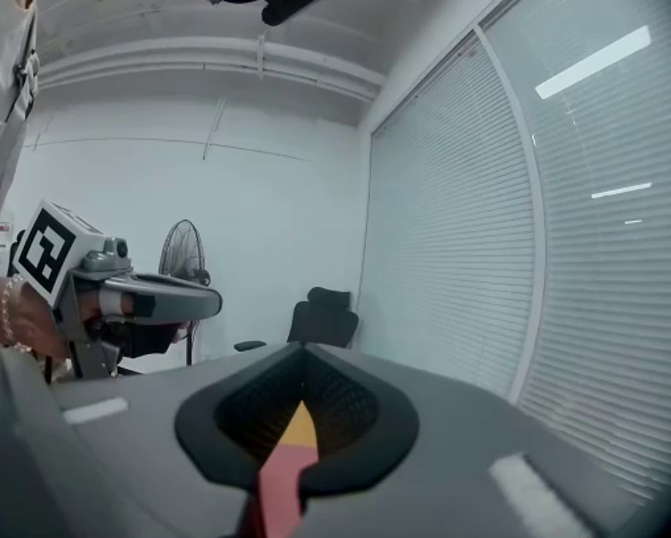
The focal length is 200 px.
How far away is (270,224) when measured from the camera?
149.9 centimetres

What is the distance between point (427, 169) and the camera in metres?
0.91

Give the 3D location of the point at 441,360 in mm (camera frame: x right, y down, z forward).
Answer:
(435, 371, 758)

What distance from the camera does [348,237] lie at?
1.71 m

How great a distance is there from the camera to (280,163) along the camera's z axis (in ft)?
4.91

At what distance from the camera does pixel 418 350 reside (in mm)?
889

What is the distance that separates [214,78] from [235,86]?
26.9cm

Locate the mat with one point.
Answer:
(279, 493)

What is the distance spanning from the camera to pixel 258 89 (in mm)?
1377

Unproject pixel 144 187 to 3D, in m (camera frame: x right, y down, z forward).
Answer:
(-1.590, -0.664, 1.129)

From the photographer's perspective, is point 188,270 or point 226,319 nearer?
point 188,270

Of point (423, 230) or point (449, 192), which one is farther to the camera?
point (423, 230)

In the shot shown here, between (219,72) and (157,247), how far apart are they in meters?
1.87

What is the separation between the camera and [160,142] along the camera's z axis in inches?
44.56

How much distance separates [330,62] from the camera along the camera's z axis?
1037 millimetres

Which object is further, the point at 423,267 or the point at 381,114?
the point at 381,114

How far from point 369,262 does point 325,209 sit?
60.3 cm

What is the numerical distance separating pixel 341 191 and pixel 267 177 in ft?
2.13
